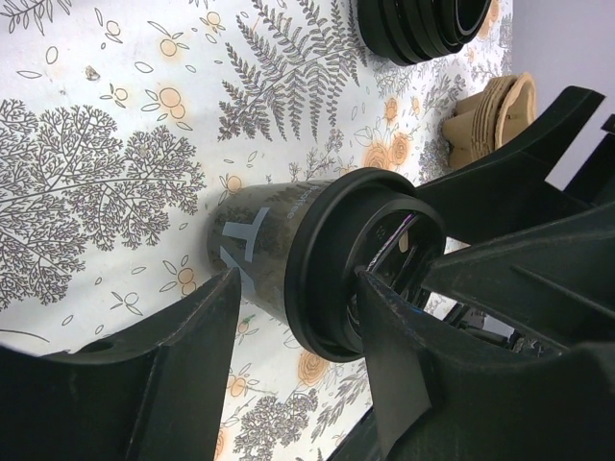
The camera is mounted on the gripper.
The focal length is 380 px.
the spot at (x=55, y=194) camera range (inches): 6.4
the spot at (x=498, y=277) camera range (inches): 6.0
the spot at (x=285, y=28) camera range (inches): 9.4
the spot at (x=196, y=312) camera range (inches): 3.8
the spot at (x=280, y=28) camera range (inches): 9.3
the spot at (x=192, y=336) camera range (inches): 3.4
